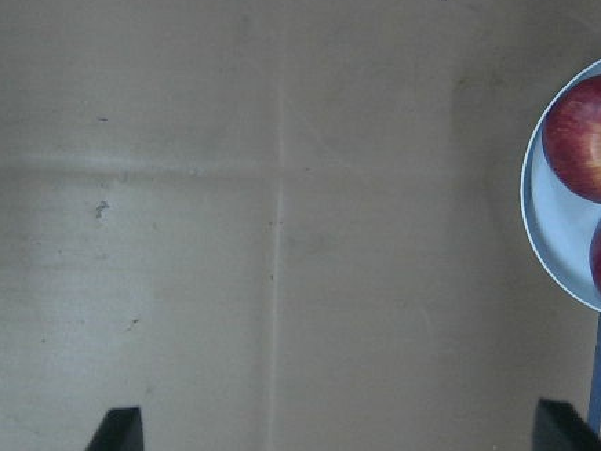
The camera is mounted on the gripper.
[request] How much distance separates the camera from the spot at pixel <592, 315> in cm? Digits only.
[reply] 45.5
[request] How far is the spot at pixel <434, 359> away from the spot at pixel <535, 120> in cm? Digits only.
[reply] 17.8
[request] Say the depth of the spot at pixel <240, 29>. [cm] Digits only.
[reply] 41.2
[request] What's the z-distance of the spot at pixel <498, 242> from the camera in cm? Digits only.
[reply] 44.3
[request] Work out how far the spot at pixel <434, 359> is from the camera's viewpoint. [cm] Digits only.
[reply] 45.9
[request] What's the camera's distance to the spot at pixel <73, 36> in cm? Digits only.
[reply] 41.1
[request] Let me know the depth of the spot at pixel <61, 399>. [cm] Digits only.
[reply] 45.9
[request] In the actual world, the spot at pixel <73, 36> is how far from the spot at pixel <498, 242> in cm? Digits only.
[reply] 31.6
